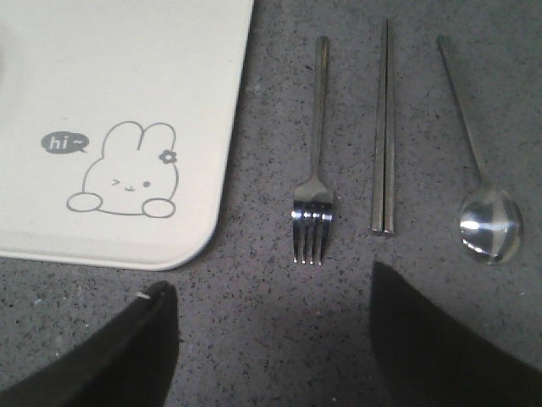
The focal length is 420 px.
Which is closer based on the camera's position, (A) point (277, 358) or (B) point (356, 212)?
(A) point (277, 358)

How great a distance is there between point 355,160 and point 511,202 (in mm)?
98

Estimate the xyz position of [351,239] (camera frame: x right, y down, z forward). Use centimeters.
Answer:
(5.0, 2.8, 25.1)

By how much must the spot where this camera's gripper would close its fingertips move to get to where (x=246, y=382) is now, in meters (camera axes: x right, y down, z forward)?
(-0.015, 0.065, 0.100)

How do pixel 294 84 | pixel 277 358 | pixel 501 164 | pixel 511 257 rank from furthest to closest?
1. pixel 294 84
2. pixel 501 164
3. pixel 511 257
4. pixel 277 358

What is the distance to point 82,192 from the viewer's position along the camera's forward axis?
0.265m

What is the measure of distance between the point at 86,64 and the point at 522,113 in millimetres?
315

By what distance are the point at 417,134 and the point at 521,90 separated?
89mm

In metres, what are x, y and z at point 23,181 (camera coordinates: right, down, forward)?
(-0.157, -0.008, 0.269)

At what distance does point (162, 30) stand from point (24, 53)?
0.105 meters

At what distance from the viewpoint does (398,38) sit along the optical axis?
32.7 centimetres

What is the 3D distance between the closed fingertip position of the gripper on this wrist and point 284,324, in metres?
0.120

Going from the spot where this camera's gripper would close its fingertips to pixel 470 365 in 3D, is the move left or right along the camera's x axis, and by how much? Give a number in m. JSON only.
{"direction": "right", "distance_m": 0.031}

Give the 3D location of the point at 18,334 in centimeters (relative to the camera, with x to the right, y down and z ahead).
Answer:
(-13.5, 7.6, 22.7)

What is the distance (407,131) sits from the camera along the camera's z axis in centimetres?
28.7

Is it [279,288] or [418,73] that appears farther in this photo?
[418,73]

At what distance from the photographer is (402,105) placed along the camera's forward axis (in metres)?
0.297

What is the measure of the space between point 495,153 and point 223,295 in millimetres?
199

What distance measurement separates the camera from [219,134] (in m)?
0.285

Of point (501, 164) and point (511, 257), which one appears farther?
point (501, 164)

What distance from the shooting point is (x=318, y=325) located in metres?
0.229

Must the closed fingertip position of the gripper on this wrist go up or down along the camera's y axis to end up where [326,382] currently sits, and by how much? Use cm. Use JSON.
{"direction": "down", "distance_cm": 6.5}

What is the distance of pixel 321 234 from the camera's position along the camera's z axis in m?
0.251

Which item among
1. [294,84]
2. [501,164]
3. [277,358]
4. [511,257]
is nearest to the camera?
[277,358]

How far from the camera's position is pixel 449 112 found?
0.294 meters

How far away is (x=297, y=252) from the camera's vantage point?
0.247m

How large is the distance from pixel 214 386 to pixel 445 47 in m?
0.286
